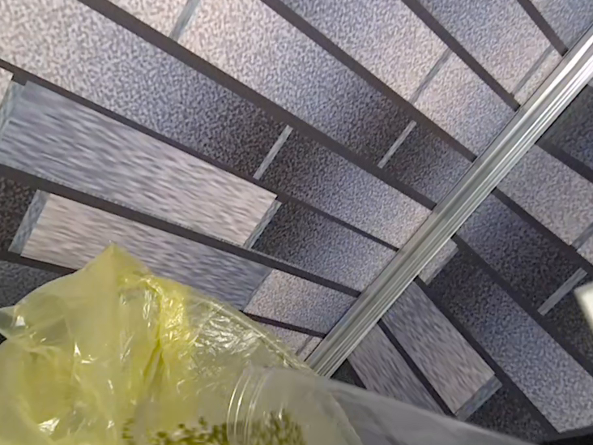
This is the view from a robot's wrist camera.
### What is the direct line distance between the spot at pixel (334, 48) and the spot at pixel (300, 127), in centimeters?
About 9.1 cm, straight-line.

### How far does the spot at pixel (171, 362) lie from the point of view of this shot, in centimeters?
That's 37.1 cm.

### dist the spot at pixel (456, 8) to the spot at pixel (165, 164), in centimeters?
approx 37.8 cm

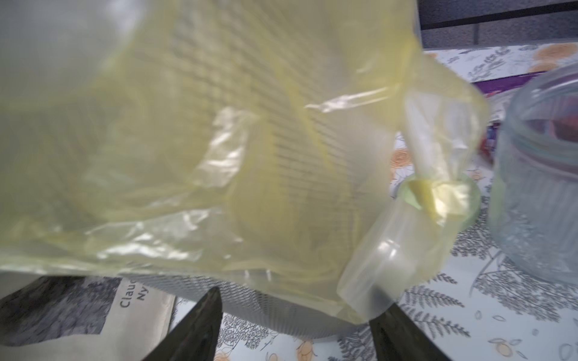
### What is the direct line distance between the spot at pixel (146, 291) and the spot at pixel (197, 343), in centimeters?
About 33.0 cm, straight-line.

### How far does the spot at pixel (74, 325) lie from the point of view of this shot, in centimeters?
That's 24.5 cm.

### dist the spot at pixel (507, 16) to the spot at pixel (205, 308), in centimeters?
approx 65.3 cm

